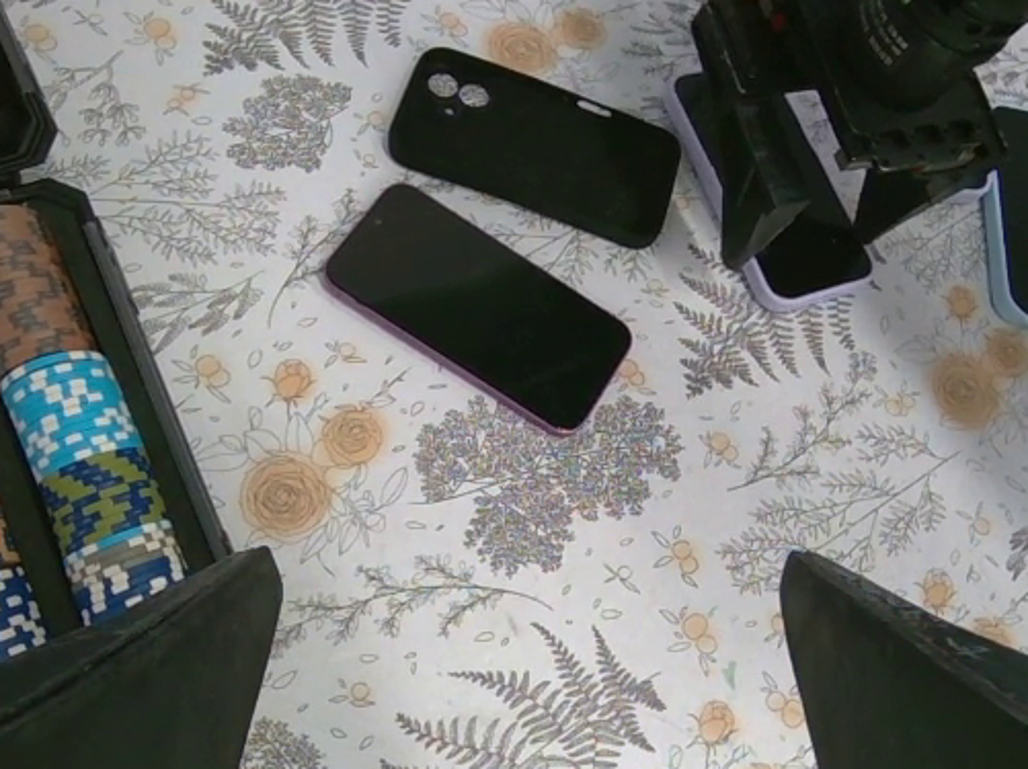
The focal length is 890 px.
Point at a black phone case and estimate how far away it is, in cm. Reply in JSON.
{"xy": [542, 148], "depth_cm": 47.4}
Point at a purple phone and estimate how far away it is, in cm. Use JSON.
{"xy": [440, 281], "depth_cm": 43.5}
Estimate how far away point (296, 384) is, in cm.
41.3
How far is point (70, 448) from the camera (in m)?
0.317
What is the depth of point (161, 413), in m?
0.346
